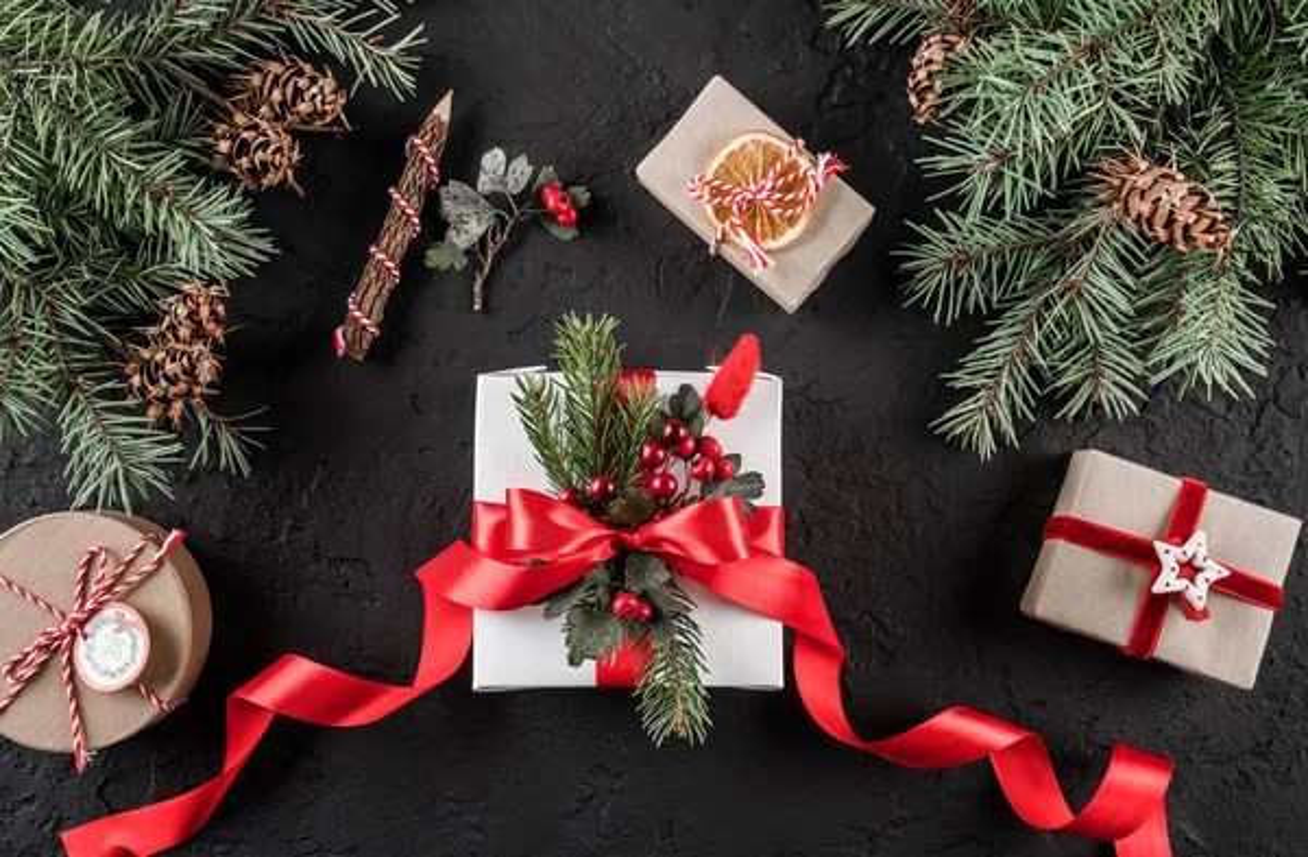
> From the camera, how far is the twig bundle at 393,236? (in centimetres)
83.4 centimetres
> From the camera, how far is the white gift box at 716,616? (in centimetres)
78.7 centimetres
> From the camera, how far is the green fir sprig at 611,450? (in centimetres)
74.6 centimetres
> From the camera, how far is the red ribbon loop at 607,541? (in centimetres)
73.9 centimetres
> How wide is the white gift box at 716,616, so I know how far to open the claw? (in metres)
0.163 metres
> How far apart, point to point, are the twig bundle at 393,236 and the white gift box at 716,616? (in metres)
0.270 metres
